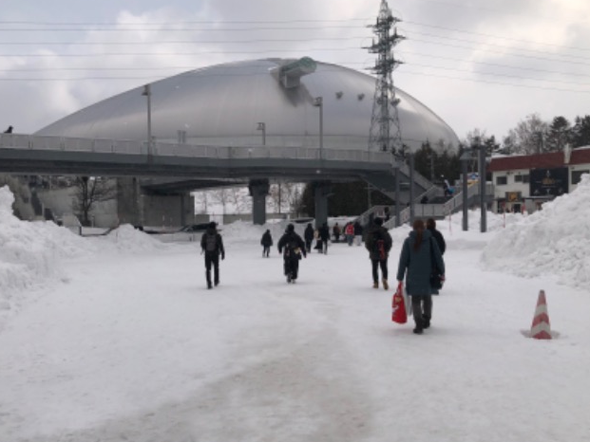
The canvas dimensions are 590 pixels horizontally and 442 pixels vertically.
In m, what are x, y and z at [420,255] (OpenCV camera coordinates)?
(1.87, 0.52, 9.69)

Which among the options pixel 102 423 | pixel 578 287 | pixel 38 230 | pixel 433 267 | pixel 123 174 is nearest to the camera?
pixel 102 423

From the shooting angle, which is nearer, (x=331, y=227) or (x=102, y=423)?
(x=102, y=423)

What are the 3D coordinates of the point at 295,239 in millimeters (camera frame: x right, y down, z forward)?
(-2, 502, 17421)

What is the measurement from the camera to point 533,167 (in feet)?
231

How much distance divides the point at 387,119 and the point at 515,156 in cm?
1553

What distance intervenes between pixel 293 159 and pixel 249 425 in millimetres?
46679

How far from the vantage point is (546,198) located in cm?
6385

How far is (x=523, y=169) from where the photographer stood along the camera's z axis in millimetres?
72105

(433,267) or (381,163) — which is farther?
(381,163)

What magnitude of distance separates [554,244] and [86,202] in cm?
6049

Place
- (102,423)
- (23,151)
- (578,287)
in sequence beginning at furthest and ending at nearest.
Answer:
1. (23,151)
2. (578,287)
3. (102,423)

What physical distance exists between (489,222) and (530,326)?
1293 inches

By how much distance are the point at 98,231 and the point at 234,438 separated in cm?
5330

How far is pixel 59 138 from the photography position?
40.7m

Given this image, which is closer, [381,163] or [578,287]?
[578,287]

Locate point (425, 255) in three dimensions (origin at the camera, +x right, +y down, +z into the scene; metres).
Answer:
(1.94, 0.52, 9.68)

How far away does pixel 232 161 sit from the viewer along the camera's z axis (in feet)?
162

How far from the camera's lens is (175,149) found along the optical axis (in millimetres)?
46142

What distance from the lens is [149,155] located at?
4421 centimetres

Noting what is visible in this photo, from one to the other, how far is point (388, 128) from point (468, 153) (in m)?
32.7

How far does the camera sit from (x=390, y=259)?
26.3 m

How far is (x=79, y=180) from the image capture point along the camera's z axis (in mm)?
74699
